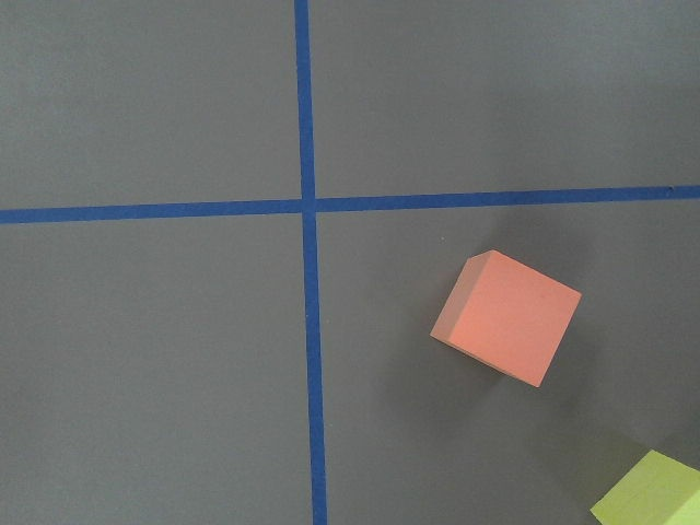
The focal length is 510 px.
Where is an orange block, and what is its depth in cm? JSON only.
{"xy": [506, 314], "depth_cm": 30.1}
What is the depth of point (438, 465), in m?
0.355
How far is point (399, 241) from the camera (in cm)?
36.6
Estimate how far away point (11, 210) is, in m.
0.362
